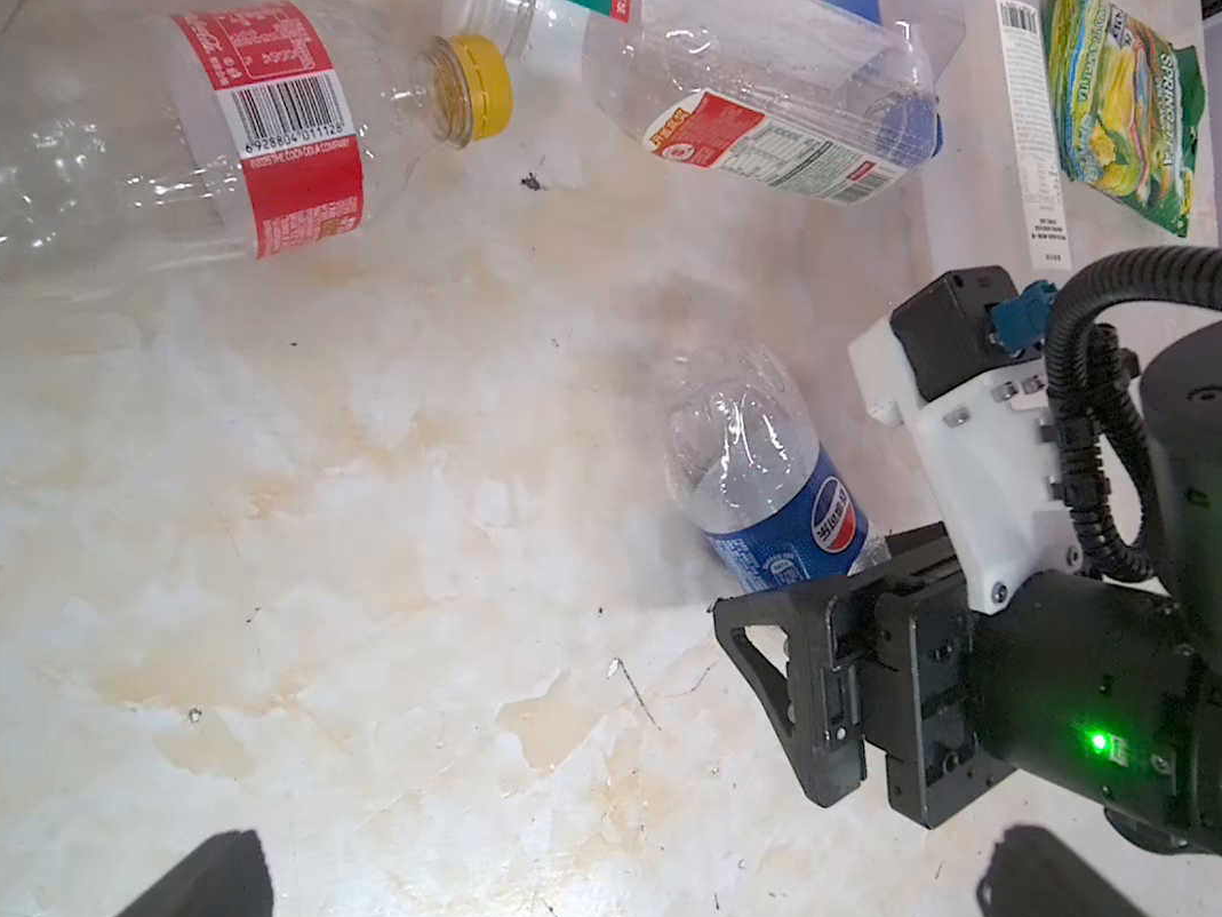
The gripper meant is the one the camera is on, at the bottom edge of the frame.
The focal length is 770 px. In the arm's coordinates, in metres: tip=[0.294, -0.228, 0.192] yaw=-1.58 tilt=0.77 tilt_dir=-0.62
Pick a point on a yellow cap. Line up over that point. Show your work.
Yellow cap: pixel (482, 89)
Going straight down, the gripper lands at: (339, 682)
Gap right in the picture ≈ 0.027 m
Gap up in the picture ≈ 0.178 m
Picture right, in the arm's axes = (cos(yaw), sin(yaw)) = (cos(-1.58), sin(-1.58)) = (-0.009, -1.000)
Picture up, in the arm's axes = (-sin(yaw), cos(yaw)) = (1.000, -0.009)
Move = gap right × picture right + gap up × picture up = 0.027 × (-0.009, -1.000) + 0.178 × (1.000, -0.009) = (0.178, -0.029) m
New position = tip + move = (0.294, -0.228) + (0.178, -0.029) = (0.472, -0.257) m
Distance to move = √(0.178² + (-0.029)²) = 0.180 m
Lined up before the move (within 0.02 m)? 0.180 ≥ 0.02, so no
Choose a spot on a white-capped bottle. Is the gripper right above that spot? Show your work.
White-capped bottle: pixel (725, 72)
Going straight down, the gripper lands at: (339, 682)
Gap right in the picture ≈ 0.115 m
Gap up in the picture ≈ 0.203 m
Picture right, in the arm's axes = (cos(yaw), sin(yaw)) = (cos(-1.58), sin(-1.58)) = (-0.009, -1.000)
Picture up, in the arm's axes = (-sin(yaw), cos(yaw)) = (1.000, -0.009)
Move = gap right × picture right + gap up × picture up = 0.115 × (-0.009, -1.000) + 0.203 × (1.000, -0.009) = (0.202, -0.117) m
New position = tip + move = (0.294, -0.228) + (0.202, -0.117) = (0.496, -0.345) m
Distance to move = √(0.202² + (-0.117)²) = 0.233 m
Lined up (within 0.02 m)? 0.233 ≥ 0.02, so no
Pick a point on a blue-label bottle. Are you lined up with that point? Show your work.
Blue-label bottle: pixel (771, 478)
Going straight down, the gripper lands at: (339, 682)
Gap right in the picture ≈ 0.143 m
Gap up in the picture ≈ 0.065 m
Picture right, in the arm's axes = (cos(yaw), sin(yaw)) = (cos(-1.58), sin(-1.58)) = (-0.009, -1.000)
Picture up, in the arm's axes = (-sin(yaw), cos(yaw)) = (1.000, -0.009)
Move = gap right × picture right + gap up × picture up = 0.143 × (-0.009, -1.000) + 0.065 × (1.000, -0.009) = (0.064, -0.144) m
New position = tip + move = (0.294, -0.228) + (0.064, -0.144) = (0.358, -0.372) m
Distance to move = √(0.064² + (-0.144)²) = 0.158 m
Lined up (within 0.02 m)? 0.158 ≥ 0.02, so no
